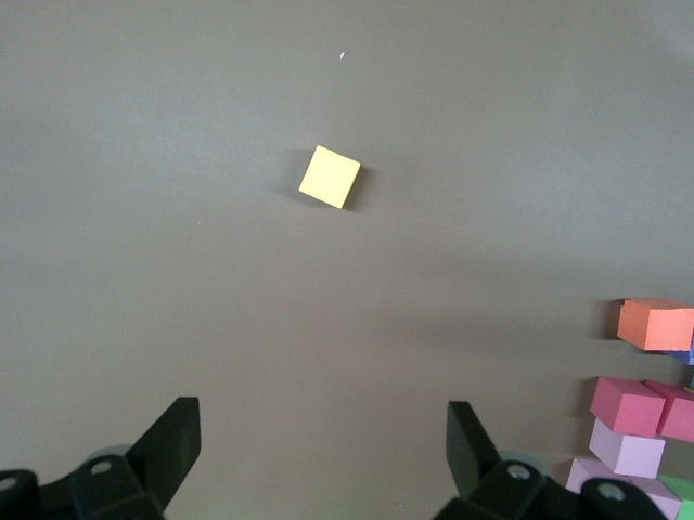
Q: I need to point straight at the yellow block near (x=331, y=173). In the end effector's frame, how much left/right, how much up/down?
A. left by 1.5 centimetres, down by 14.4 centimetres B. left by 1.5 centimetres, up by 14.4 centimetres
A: B
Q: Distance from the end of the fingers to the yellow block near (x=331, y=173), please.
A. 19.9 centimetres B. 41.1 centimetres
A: B
